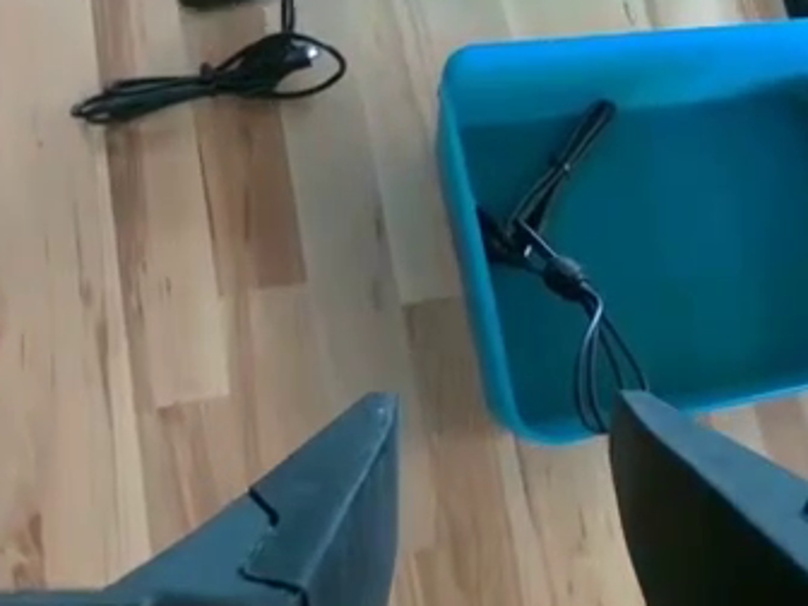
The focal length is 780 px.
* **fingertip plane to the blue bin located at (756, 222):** 33.7 centimetres
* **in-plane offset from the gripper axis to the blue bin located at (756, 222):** 16.9 centimetres to the right and 6.7 centimetres down
